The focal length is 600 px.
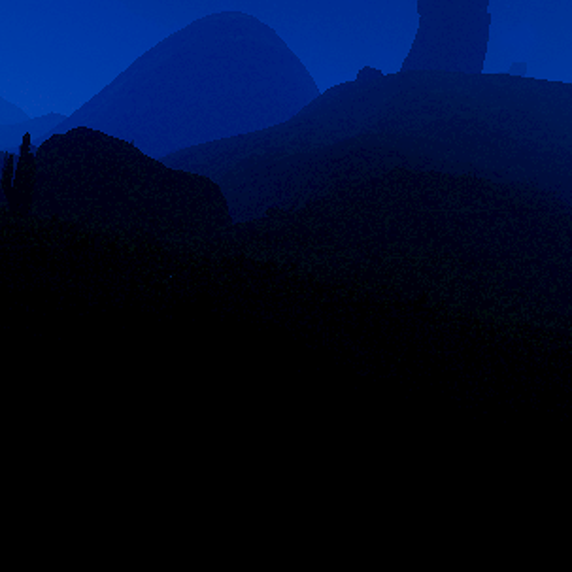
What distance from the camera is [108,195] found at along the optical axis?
2900 centimetres

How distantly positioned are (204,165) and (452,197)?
3927 cm

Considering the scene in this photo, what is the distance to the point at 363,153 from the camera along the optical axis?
47.1 m

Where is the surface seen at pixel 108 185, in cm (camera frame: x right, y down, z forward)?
(-881, -498, 2914)

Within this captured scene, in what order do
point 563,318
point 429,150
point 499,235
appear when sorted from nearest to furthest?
point 563,318, point 499,235, point 429,150

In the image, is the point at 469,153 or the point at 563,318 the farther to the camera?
the point at 469,153

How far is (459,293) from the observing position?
2410cm

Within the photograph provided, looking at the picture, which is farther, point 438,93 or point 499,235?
point 438,93

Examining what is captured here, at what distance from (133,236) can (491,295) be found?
14.7 m

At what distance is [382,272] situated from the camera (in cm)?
2273

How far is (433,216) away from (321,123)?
45.1m

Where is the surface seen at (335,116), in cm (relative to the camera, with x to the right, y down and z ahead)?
(580, -2105, 7680)

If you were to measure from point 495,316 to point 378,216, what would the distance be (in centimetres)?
1372

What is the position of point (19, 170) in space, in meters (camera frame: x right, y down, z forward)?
(-9.22, -4.01, 19.94)

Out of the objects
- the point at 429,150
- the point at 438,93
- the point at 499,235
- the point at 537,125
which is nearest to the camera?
the point at 499,235

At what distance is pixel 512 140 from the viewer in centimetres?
6013

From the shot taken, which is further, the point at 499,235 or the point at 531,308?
the point at 499,235

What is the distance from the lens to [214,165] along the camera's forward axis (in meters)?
66.4

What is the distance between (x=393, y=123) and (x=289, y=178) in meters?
18.7

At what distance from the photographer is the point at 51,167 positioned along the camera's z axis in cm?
2972

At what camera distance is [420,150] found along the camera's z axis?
171 ft

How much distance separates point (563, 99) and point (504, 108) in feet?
31.4

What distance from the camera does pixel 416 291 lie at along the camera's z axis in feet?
73.3
